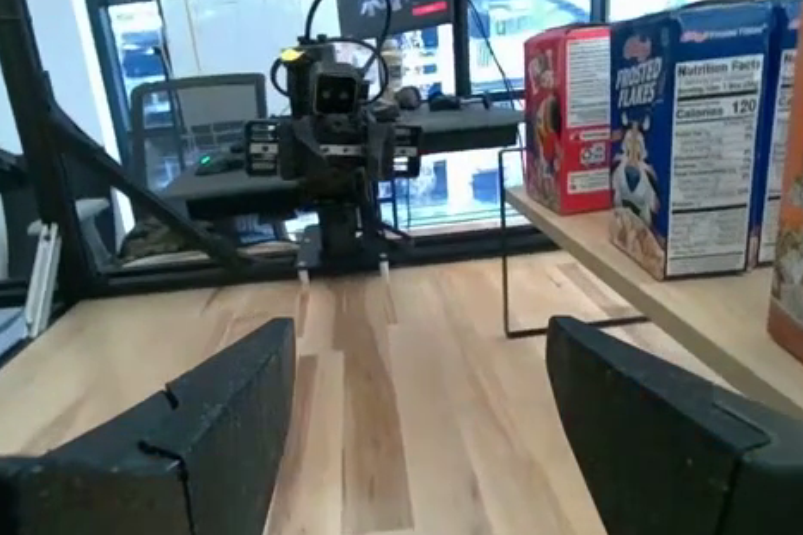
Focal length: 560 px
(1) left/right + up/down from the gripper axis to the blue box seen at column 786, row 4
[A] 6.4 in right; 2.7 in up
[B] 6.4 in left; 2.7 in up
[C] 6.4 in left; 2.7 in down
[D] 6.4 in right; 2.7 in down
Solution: [A] 6.4 in right; 2.7 in up
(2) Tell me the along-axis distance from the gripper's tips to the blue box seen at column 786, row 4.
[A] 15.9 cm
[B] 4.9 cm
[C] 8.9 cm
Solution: [A] 15.9 cm
